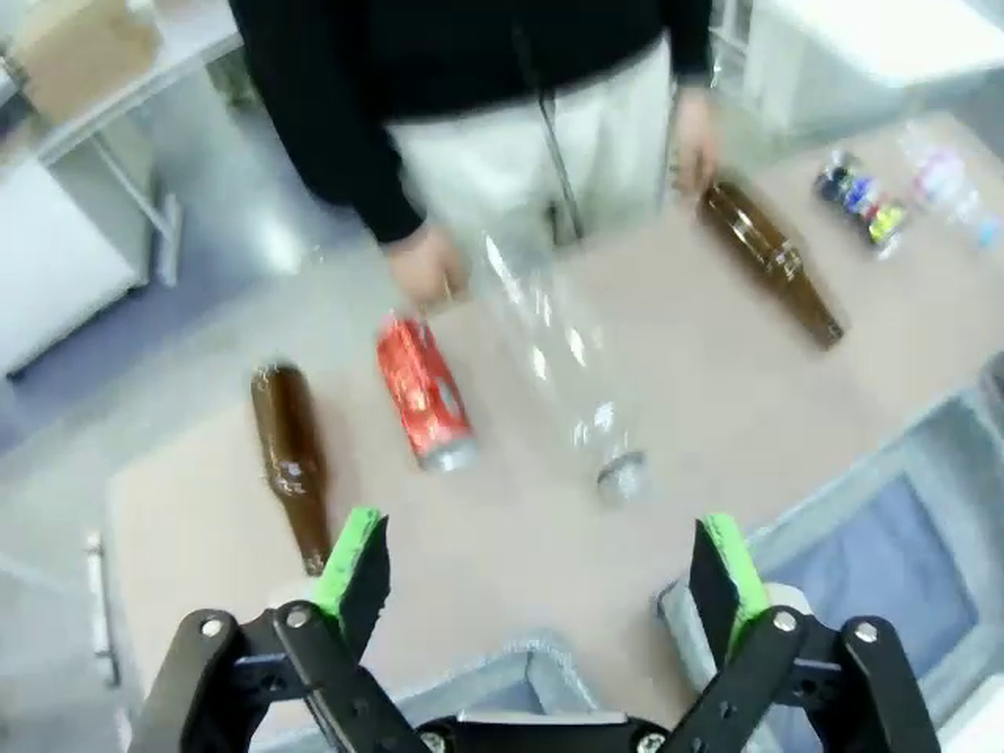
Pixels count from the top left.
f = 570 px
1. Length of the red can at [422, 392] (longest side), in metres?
I make the red can at [422, 392] about 0.145 m.
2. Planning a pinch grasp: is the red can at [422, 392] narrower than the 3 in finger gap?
Yep.
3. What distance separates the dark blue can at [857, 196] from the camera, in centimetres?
The camera is 49.5 cm from the dark blue can at [857, 196].
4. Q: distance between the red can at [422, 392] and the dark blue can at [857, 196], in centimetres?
Roughly 48.5 cm in a straight line.
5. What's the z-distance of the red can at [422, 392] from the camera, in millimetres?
The depth is 456 mm.
